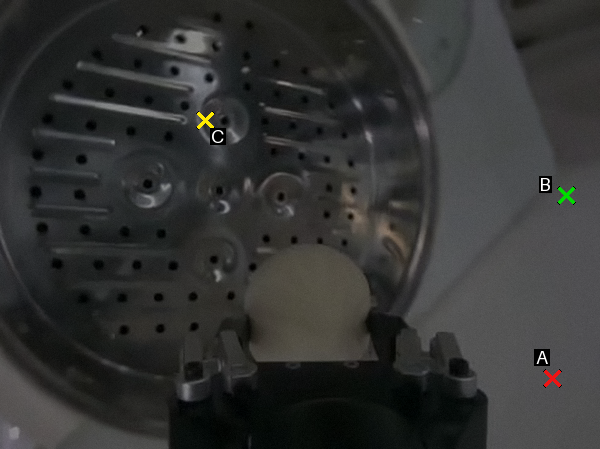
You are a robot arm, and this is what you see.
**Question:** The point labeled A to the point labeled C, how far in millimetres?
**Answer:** approximately 426 millimetres

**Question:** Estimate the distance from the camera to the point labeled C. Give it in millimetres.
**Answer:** approximately 293 millimetres

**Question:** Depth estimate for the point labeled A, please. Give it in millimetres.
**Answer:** approximately 417 millimetres

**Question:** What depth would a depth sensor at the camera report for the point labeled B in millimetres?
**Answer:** approximately 656 millimetres

